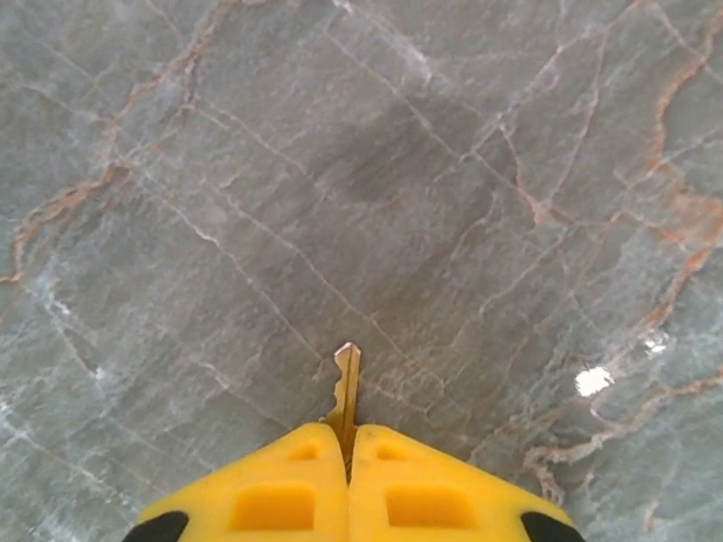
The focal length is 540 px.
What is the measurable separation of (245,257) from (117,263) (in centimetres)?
2.4

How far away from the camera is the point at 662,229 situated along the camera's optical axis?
0.08 metres

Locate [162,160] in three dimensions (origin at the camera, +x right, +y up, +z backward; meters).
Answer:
(-0.034, 0.019, -0.089)

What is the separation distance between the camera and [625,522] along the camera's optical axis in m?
0.09

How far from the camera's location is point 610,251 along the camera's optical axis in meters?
0.08

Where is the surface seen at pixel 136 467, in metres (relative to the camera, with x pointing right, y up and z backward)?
(-0.043, -0.037, -0.101)

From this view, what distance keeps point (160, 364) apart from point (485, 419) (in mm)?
58

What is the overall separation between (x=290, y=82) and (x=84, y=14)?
37mm

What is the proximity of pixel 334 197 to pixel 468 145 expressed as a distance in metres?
0.02

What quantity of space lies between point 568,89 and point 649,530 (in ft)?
0.24

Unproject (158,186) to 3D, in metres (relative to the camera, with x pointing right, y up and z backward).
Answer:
(-0.035, 0.014, -0.090)

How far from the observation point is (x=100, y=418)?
100 millimetres

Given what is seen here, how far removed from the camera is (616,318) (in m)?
0.09

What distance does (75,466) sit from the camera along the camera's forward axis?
10.3cm

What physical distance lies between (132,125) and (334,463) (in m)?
0.06

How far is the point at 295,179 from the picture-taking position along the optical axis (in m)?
0.09

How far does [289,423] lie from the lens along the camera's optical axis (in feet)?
0.31

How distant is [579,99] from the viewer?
0.08m
